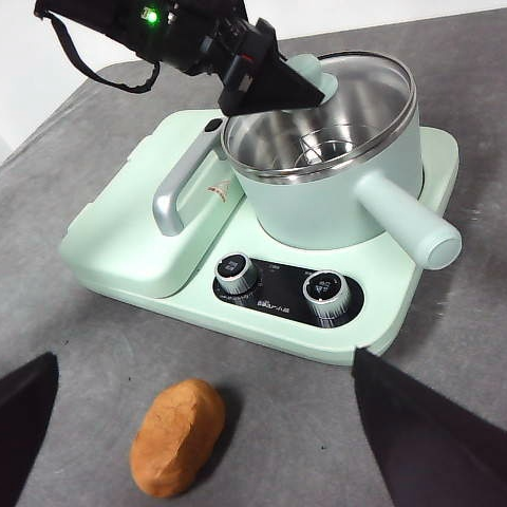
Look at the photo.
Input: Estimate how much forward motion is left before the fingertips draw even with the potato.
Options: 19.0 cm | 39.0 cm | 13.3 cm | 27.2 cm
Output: 19.0 cm
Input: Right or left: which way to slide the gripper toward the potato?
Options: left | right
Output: left
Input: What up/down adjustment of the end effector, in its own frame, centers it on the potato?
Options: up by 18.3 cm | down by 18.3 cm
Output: down by 18.3 cm
